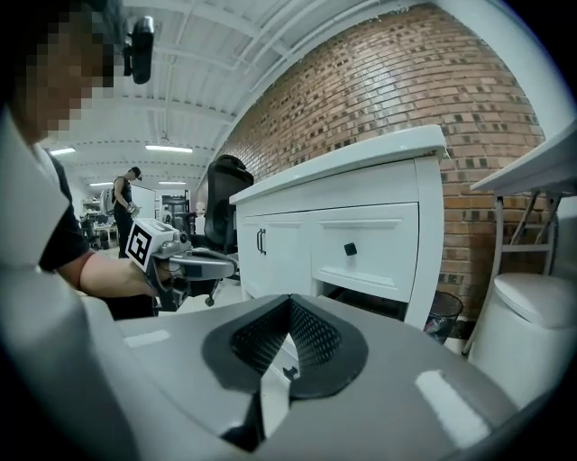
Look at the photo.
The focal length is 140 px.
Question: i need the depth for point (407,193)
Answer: 223 millimeters

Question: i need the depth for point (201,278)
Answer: 183 millimeters

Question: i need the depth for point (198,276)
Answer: 182 millimeters

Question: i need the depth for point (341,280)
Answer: 356 millimeters

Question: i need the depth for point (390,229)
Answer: 255 millimeters

